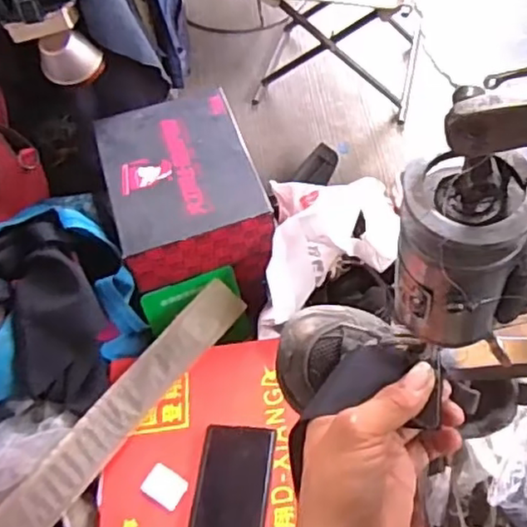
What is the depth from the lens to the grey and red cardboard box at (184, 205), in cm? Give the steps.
Edge pixels: (187, 96), (252, 320)
True size across the line of sight ≈ 29.6 cm
Apparent size = sqrt((252 - 187)^2 + (320 - 96)^2) = 233 px
Focal length ≈ 650 px
Depth = focal length * true size / apparent size = 650 * 29.6 / 233 = 82.6 cm
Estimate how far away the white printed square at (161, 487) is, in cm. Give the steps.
Edge pixels: (146, 474), (182, 498)
True size across the line of sight ≈ 4.4 cm
Apparent size = sqrt((182 - 146)^2 + (498 - 474)^2) = 43 px
Depth = focal length * true size / apparent size = 650 * 4.4 / 43 = 66.5 cm
